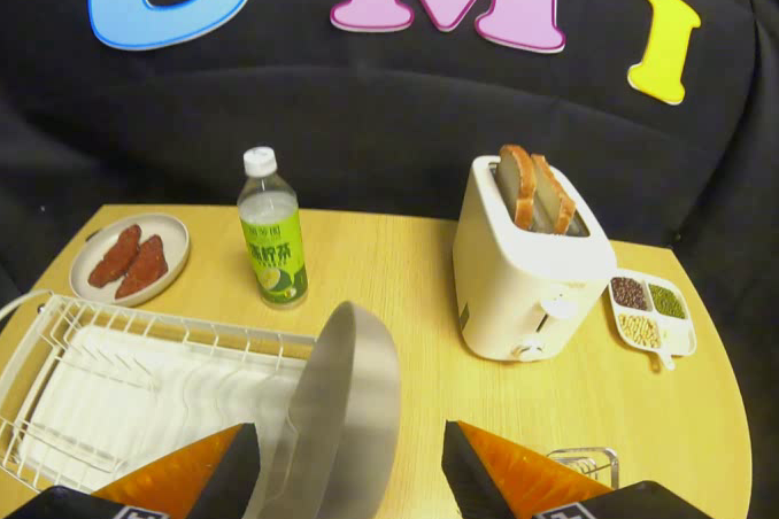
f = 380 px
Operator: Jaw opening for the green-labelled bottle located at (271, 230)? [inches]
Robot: 2.3 inches
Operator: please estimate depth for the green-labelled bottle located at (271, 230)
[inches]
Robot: 13.9 inches
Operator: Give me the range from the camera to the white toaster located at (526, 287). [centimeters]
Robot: 29.8 centimeters
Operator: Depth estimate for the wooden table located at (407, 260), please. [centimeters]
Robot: 50.9 centimeters
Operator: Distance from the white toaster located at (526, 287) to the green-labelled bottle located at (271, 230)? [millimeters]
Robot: 241 millimeters
